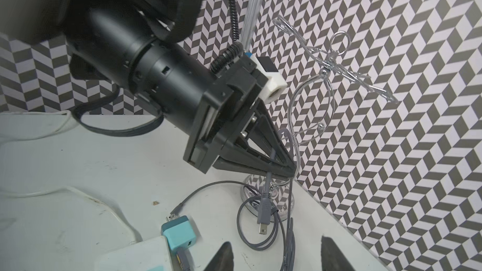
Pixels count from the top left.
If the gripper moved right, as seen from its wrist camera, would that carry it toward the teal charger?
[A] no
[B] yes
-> [A]
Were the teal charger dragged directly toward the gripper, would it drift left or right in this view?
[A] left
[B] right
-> [B]
